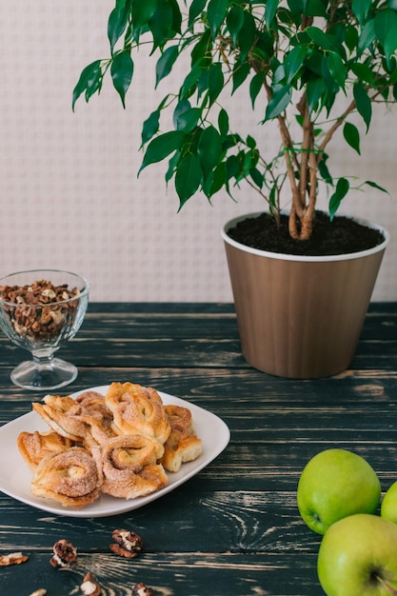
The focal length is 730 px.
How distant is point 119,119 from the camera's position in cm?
147

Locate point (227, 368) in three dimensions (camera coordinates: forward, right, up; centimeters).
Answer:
(129, 5, -13)

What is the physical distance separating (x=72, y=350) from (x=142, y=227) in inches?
13.0

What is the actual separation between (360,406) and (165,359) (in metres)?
0.36

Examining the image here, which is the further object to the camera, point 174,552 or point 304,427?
point 304,427

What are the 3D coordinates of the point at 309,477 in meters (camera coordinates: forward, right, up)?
(0.85, 0.13, -0.21)

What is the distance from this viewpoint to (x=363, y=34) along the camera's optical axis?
0.91 meters

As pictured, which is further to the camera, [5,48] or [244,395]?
[5,48]

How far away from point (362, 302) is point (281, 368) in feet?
0.58

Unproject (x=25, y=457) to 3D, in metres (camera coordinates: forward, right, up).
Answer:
(0.93, -0.22, -0.20)

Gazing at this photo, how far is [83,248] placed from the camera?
5.16 ft

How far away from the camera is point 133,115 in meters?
1.46

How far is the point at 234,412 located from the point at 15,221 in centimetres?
70

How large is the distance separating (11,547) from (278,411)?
1.53 ft

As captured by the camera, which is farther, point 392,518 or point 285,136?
point 285,136

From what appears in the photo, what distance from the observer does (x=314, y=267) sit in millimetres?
1145

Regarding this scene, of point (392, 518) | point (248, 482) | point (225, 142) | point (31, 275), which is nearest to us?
point (392, 518)

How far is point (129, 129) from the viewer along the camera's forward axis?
1.47m

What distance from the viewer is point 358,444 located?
1.05 metres

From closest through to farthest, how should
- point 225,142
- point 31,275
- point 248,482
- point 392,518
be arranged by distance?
point 392,518 < point 248,482 < point 225,142 < point 31,275

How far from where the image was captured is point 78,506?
863 millimetres

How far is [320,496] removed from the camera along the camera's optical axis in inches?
32.4

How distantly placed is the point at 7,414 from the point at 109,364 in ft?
0.77
